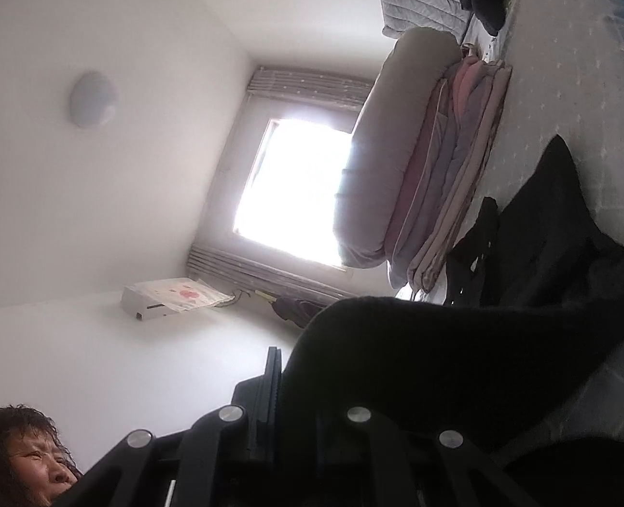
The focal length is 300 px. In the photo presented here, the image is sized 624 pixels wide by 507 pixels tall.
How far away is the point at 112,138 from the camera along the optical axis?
5.379ft

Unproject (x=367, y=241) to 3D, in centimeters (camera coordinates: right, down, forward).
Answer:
(20.2, -4.4, 108.5)

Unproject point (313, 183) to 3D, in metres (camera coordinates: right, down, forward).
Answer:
(0.023, -0.692, 2.871)

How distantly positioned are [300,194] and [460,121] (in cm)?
218.7

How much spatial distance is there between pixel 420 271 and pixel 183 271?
259.6 centimetres

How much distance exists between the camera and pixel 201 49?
2060 mm

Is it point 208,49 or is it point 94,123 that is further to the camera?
point 208,49

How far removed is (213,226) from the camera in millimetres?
2990

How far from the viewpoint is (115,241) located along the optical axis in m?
1.981

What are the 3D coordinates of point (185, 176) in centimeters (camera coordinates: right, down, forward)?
(-116.7, -73.7, 253.8)

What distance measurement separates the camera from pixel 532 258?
335mm

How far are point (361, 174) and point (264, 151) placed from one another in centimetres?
222.7

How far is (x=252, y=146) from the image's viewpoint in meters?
2.947

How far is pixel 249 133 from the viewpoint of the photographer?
2952mm

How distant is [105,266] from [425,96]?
235.3 centimetres

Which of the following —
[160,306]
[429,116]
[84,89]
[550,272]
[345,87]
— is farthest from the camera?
[345,87]

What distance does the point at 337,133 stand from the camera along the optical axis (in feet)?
9.341

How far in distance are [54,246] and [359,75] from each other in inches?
124.17

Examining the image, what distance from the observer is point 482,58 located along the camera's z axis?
0.648 metres

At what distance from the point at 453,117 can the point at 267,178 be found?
2.341 metres

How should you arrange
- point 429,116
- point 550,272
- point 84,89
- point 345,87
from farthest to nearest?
point 345,87 > point 84,89 > point 429,116 > point 550,272

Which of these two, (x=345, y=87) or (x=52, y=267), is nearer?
(x=52, y=267)

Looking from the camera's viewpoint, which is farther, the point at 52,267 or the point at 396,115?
the point at 52,267
